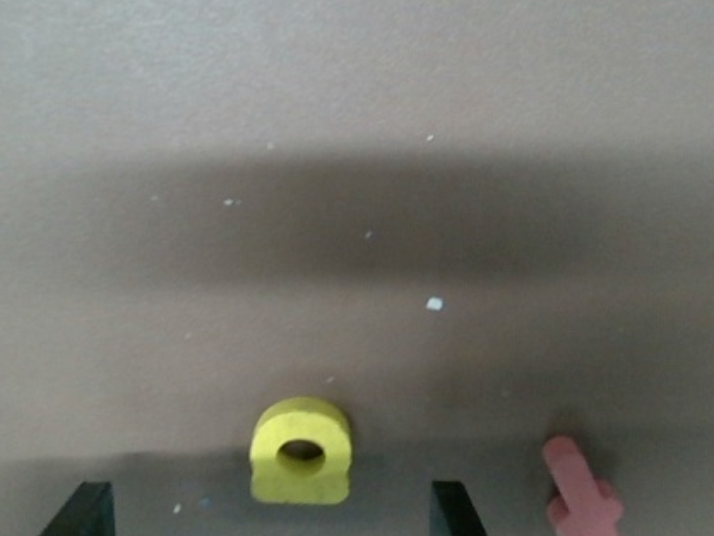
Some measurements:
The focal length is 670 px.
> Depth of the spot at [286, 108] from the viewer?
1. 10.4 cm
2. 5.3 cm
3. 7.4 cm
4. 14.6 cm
4. 14.6 cm
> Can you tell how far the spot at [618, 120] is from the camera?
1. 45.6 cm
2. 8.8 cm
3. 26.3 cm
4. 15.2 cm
4. 15.2 cm
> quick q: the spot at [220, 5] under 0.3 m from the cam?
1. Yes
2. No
1. Yes
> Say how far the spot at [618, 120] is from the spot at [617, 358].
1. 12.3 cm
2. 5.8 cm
2. 5.8 cm
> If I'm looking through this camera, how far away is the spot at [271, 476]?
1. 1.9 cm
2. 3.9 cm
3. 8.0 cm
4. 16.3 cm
4. 16.3 cm
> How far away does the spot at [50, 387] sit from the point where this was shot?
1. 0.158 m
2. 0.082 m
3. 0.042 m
1. 0.158 m
